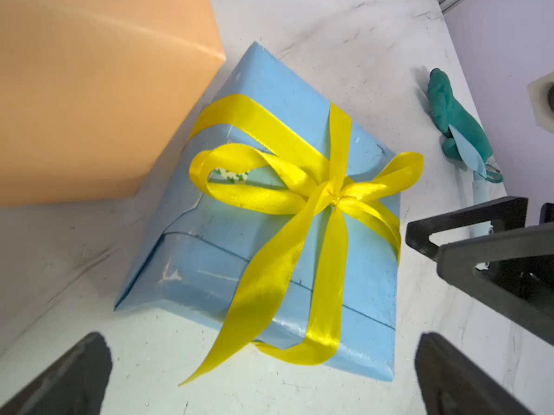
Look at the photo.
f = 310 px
Measured along the approach axis, the fingertips are short of the yellow ribbon at column 313, row 176 by 87 mm.
Measured along the approach axis, the fingertips are short of the light blue gift box at column 205, row 238 by 40 mm.
Horizontally, the yellow ribbon at column 313, row 176 is offset from the gripper to the right.
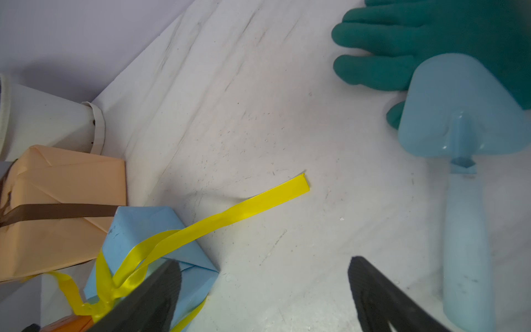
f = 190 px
Measured along the approach axis, the fingertips are short of the light blue gift box at column 137, row 223 by 117 mm.
Measured along the approach axis, the fingertips are short of the teal glove at column 406, row 31 by 132 mm.
Horizontally, the yellow ribbon at column 115, row 286 is offset from the gripper to the left.
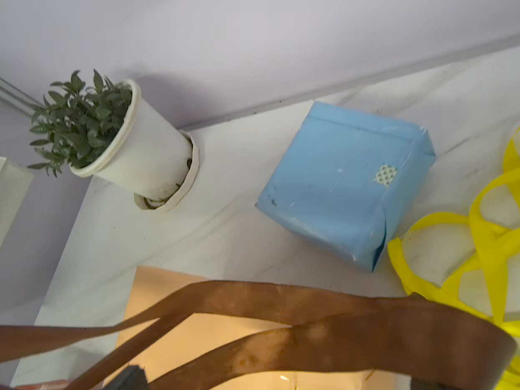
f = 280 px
Measured along the approach axis, the fingertips are short of the blue box at column 340, row 189 by 196 mm.
Measured along the approach axis, the fingertips are short of the yellow ribbon at column 499, row 242 by 154 mm.
Horizontally, the blue box at column 340, row 189 is offset from the gripper to the right.
